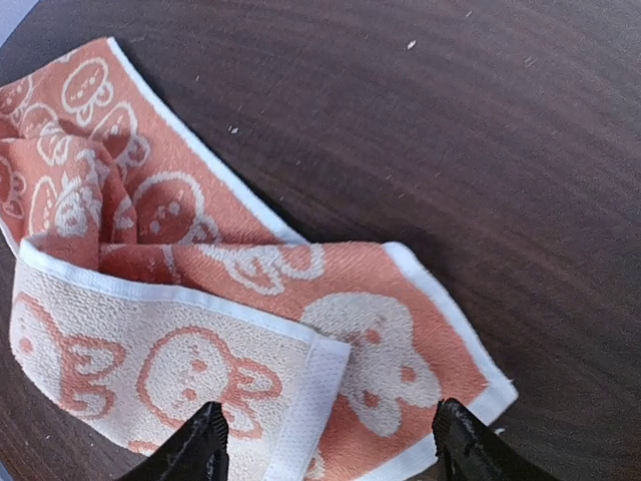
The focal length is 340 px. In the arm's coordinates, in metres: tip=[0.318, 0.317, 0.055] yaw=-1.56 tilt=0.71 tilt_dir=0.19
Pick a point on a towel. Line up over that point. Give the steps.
Towel: pixel (167, 296)
Where the gripper would land: (346, 395)
Offset right in the image ≈ -0.068 m
Offset up in the image ≈ 0.041 m
Image right, in the arm's axes = (cos(yaw), sin(yaw)) = (cos(-1.56), sin(-1.56)) = (0.011, -1.000)
Image up, in the arm's axes = (-sin(yaw), cos(yaw)) = (1.000, 0.011)
Move = offset right * image right + offset up * image up = -0.068 * (0.011, -1.000) + 0.041 * (1.000, 0.011) = (0.040, 0.068) m
New position = tip + move = (0.318, 0.317) + (0.040, 0.068) = (0.358, 0.385) m
Length of the move = sqrt(0.040^2 + 0.068^2) = 0.079 m
Lined up before moving (within 0.02 m)? 0.079 >= 0.02, so no
